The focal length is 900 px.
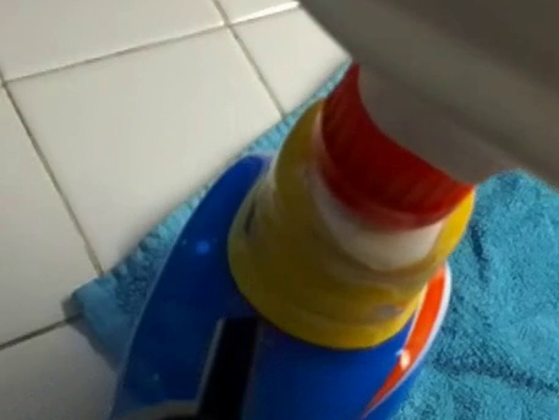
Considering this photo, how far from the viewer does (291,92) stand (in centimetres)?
43.6

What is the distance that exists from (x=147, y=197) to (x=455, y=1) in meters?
0.284

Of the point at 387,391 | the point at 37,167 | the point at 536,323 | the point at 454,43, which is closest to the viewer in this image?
the point at 454,43

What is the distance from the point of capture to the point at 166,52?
427 mm

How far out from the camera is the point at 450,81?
124mm

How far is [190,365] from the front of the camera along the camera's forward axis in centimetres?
22.0

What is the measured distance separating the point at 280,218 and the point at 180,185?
0.218 m

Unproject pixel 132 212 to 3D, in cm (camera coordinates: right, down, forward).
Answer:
(-6.1, 0.1, 38.3)

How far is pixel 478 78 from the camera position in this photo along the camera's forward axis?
122 millimetres

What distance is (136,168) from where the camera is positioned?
39.4 centimetres

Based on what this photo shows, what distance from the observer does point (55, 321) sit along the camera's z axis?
13.88 inches

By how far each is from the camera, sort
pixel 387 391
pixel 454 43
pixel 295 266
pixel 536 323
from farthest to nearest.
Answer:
pixel 536 323, pixel 387 391, pixel 295 266, pixel 454 43

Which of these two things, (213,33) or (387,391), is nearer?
(387,391)

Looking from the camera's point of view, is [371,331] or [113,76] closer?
[371,331]

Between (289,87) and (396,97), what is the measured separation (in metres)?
0.306

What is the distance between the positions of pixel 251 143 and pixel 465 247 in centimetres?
11.1

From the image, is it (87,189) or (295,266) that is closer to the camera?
(295,266)

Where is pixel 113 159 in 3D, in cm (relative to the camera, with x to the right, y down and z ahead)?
(-7.1, -2.1, 39.3)

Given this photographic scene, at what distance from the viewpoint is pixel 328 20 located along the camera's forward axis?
0.423 feet

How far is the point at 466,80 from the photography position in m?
0.123

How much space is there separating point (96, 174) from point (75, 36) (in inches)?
2.84

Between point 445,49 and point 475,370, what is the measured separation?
0.286 meters

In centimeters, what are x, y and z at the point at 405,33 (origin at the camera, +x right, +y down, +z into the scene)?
(1.7, -2.4, 12.2)
